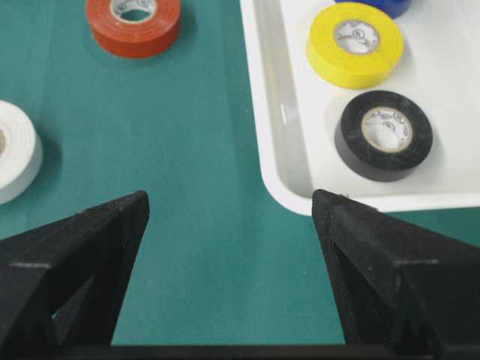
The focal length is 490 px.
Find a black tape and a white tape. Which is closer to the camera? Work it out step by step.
Black tape: at (384, 135), depth ≈ 35.8 cm
White tape: at (15, 160), depth ≈ 31.5 cm
Compare the depths: 31.5 < 35.8
Answer: white tape
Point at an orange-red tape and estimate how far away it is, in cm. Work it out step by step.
Position in the image: (133, 25)
Edge pixels: (91, 29), (179, 29)
Apparent size = 179 − 91 = 88 px
Physical size ≈ 6.7 cm
Distance from the camera = focal length × physical size ÷ apparent size = 490 × 6.7 ÷ 88 = 37.3 cm
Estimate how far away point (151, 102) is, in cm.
36.5
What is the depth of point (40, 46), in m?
0.380
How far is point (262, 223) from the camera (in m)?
0.328
